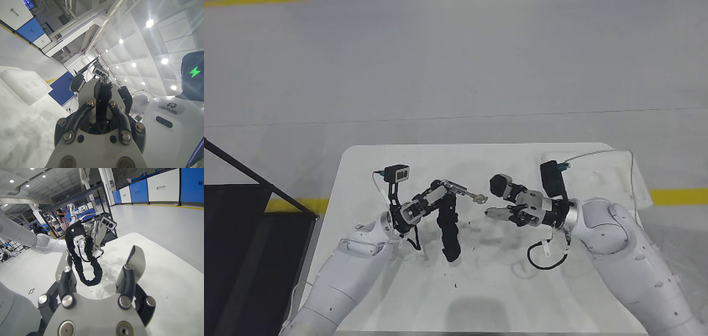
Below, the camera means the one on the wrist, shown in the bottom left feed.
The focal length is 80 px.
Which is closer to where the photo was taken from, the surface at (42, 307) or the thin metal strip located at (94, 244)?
the surface at (42, 307)

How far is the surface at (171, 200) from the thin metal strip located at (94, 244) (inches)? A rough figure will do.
162 inches

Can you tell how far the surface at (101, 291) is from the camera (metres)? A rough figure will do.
0.35 metres

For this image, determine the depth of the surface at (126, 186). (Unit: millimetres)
4097 millimetres

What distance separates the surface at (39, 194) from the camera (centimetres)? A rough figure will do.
526 centimetres

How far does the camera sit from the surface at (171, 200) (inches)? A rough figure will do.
103 inches

